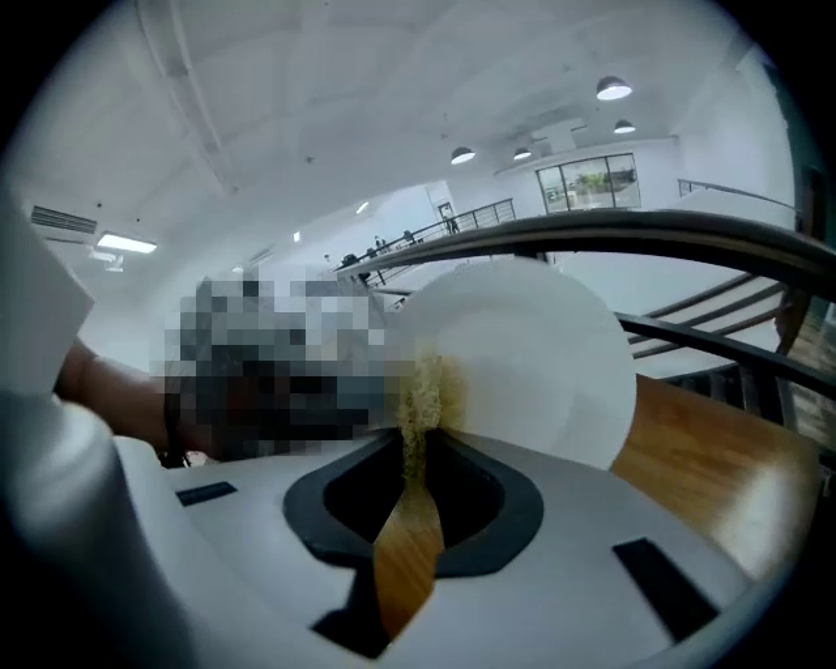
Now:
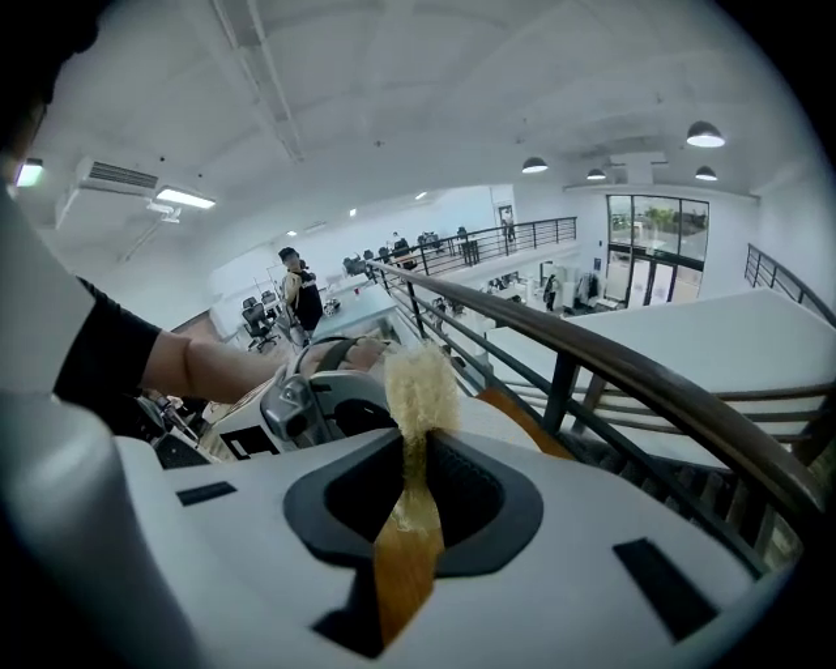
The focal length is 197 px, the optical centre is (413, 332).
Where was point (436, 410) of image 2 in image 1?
moved
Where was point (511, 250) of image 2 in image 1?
hidden
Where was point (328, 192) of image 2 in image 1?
[268, 218]
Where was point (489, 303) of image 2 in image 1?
[435, 246]
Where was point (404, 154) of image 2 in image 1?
[336, 168]
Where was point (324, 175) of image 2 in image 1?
[261, 201]
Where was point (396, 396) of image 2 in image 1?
moved
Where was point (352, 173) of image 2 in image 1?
[288, 194]
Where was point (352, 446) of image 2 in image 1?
on the gripper
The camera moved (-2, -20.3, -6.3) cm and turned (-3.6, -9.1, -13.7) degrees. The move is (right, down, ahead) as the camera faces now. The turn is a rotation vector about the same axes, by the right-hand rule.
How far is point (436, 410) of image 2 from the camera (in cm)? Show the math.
Match in image 1: it moved, so can't triangulate
Estimated depth ≈ 10.3 cm
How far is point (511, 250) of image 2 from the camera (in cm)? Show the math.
Match in image 1: hidden, so can't triangulate
Estimated depth ≈ 537.7 cm
